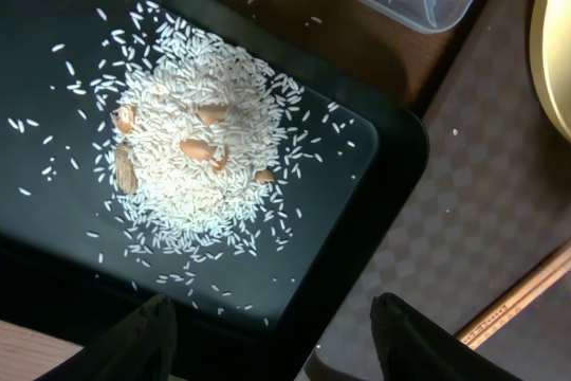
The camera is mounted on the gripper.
The gap from the gripper tips to the black tray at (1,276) is around 18 centimetres.
